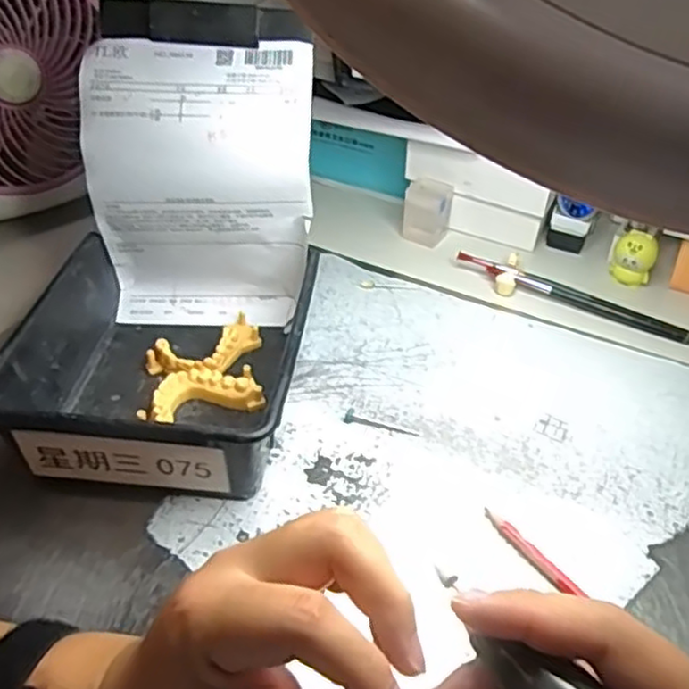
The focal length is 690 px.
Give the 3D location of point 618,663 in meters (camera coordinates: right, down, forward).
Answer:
(0.077, 0.089, 0.192)

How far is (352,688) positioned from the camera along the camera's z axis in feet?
0.709

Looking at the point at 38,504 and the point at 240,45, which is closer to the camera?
the point at 38,504

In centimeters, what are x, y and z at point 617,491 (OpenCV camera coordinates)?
(16.3, 8.7, 40.6)

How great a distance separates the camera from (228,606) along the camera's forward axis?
8.92 inches

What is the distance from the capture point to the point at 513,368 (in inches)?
19.22

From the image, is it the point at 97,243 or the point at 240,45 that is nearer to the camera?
the point at 240,45

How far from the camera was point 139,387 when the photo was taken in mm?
466

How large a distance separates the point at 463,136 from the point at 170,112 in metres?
0.313

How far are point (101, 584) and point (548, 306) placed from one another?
373 mm

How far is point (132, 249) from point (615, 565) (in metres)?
0.374

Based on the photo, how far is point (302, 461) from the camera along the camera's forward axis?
42.2 cm

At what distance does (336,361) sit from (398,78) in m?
0.320

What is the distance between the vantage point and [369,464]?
0.422 meters

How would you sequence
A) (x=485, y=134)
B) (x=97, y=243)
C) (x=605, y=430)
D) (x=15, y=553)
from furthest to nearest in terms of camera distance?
(x=97, y=243) > (x=605, y=430) > (x=15, y=553) > (x=485, y=134)

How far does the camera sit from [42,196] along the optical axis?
603 millimetres

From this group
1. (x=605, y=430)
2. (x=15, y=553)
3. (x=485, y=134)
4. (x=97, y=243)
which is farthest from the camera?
(x=97, y=243)

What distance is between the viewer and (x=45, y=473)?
39.5cm

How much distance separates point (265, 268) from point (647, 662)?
370 mm

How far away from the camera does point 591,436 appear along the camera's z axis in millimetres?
436

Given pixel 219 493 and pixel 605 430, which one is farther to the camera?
pixel 605 430

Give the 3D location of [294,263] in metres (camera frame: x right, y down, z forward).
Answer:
(-0.036, -0.058, 0.492)

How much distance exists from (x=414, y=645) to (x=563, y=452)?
0.231m
